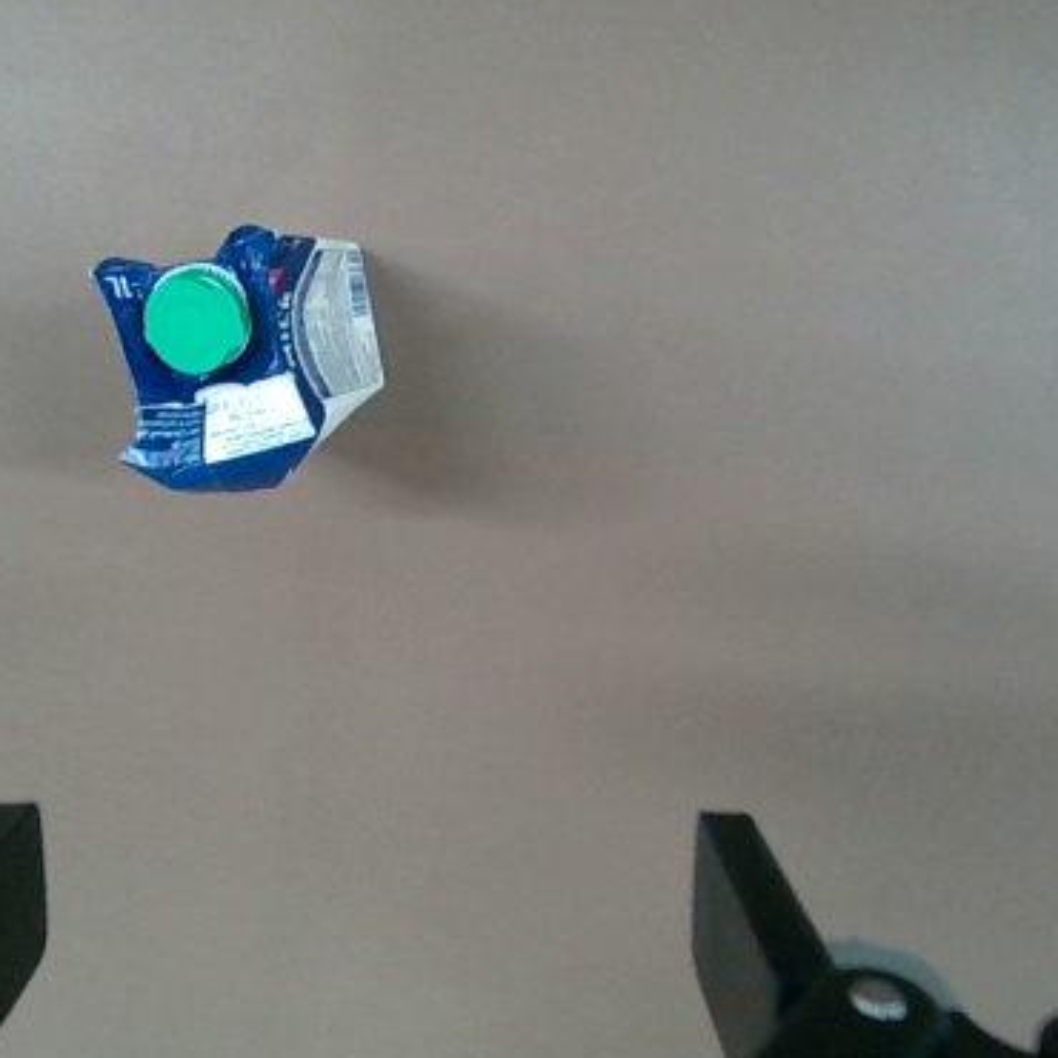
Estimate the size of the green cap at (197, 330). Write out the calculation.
Real size ~ 3.4 cm
Edge pixels: (197, 264), (197, 376)
Size in pixels = 376 - 264 = 112 px
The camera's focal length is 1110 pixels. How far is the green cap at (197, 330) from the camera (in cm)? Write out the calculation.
Distance = focal length * real size / size in pixels = 1110 * 3.4 / 112 = 33.7 cm
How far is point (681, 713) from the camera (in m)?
0.56
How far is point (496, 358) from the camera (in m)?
0.54
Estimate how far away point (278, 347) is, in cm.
34.4
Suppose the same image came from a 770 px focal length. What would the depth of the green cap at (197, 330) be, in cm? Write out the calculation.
Distance = focal length * real size / size in pixels = 770 * 3.4 / 112 = 23.4 cm
